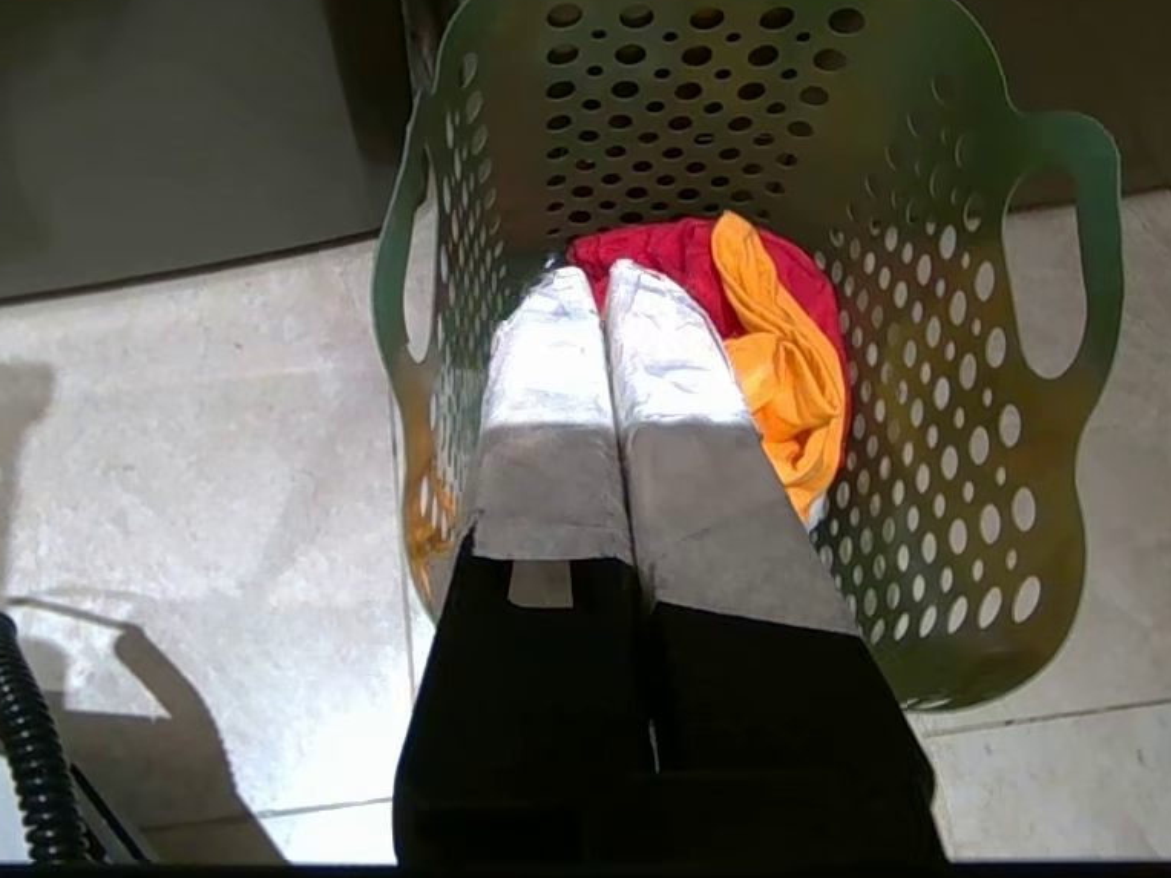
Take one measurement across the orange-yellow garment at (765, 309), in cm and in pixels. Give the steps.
True span ≈ 18.5 cm
Edge pixels: (727, 213), (832, 479)
Apparent span = √((832 - 727)² + (479 - 213)²) = 286 px
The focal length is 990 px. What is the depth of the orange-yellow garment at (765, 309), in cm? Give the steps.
Distance = focal length · true span / apparent span = 990 · 18.5 / 286 = 64.0 cm
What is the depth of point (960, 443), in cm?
51.4
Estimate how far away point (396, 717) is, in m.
0.67
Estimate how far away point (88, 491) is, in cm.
73.9
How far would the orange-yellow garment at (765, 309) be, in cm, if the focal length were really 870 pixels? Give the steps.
Distance = focal length · true span / apparent span = 870 · 18.5 / 286 = 56.3 cm
